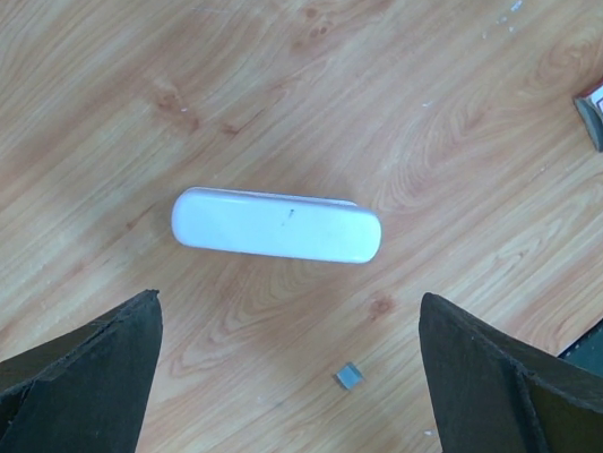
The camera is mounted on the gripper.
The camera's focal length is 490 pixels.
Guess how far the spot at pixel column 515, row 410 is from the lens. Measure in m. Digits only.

0.085

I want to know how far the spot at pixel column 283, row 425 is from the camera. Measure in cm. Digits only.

30.6

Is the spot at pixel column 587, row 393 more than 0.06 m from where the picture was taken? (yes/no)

yes

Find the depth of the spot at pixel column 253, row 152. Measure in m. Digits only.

0.278

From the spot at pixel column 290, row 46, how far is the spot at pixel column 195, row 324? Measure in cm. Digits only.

16.7

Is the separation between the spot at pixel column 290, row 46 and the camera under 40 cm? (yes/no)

yes

